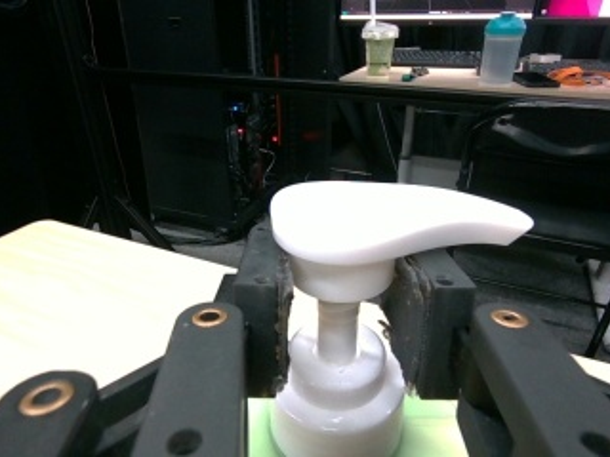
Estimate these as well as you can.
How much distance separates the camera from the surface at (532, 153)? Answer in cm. The depth is 93.2 centimeters.
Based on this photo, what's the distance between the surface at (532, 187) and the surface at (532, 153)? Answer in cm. Roughly 29.0 centimeters in a straight line.
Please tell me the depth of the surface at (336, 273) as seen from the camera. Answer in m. The surface at (336, 273) sits about 0.088 meters away.
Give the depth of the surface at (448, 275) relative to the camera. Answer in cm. It's roughly 8.1 centimeters from the lens.
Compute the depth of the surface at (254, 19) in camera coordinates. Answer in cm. That's 184.4 centimeters.
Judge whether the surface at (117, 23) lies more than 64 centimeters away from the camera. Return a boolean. true
